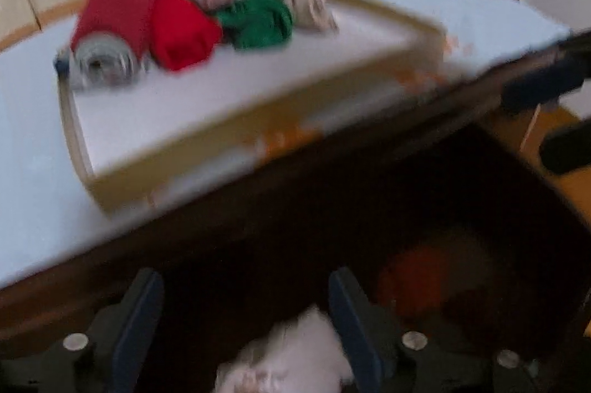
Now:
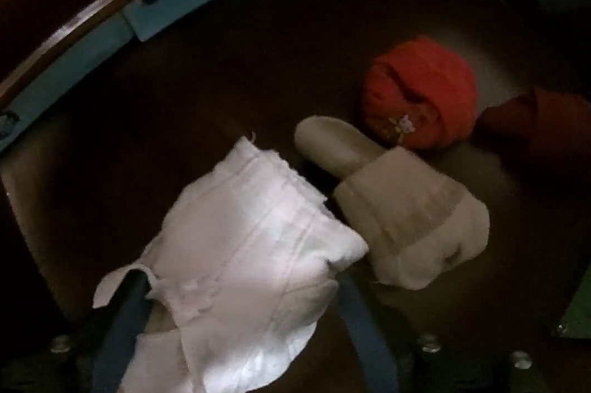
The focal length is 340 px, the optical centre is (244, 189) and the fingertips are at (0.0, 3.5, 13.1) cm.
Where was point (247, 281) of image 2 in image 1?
[301, 377]
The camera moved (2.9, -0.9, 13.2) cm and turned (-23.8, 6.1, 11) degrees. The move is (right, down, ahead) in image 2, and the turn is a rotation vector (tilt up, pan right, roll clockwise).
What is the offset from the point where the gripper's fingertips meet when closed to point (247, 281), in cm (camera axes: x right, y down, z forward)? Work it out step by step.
Match in image 1: (301, 377)
Lens distortion: too large to triangulate
Estimated depth ≈ 10.2 cm
Right of the camera = (x - centre x) * depth / focal length = (247 - 244) * 10.2 / 340 = 0.1 cm
Down from the camera = (y - centre y) * depth / focal length = (281 - 189) * 10.2 / 340 = 2.8 cm
Offset = (right, down, depth) - fingertips = (0.1, 2.8, 10.2) - (0.0, 3.5, 13.1) = (0.1, -0.7, -2.9) cm
Between the fingers? maybe
